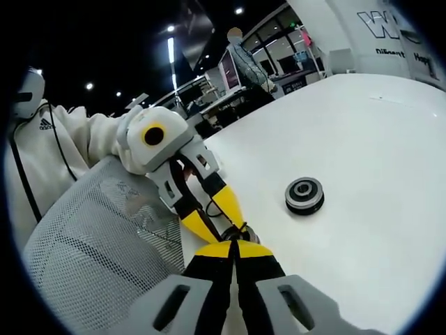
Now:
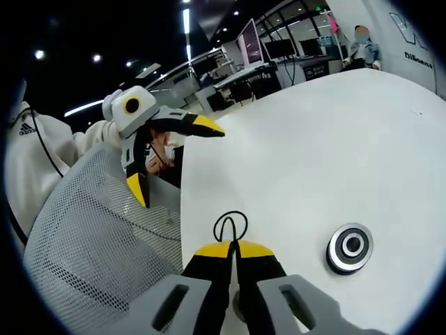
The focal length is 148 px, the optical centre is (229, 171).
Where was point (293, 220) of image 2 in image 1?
[262, 190]
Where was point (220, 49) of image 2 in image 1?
[204, 76]
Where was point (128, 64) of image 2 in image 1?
[118, 94]
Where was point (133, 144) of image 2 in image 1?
moved
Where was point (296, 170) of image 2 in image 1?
[264, 161]
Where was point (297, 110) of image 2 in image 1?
[268, 122]
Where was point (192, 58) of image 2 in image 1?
[178, 88]
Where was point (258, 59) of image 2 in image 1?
[236, 84]
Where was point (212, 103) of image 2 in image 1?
[201, 131]
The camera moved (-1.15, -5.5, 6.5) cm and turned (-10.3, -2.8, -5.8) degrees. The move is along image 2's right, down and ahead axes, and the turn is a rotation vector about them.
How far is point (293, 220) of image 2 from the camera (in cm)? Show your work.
Same point in image 1: (262, 190)
Lens distortion: too large to triangulate
Depth ≈ 13.6 cm
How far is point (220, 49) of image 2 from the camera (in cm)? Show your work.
Same point in image 1: (204, 76)
Lens distortion: too large to triangulate
Depth ≈ 360.7 cm
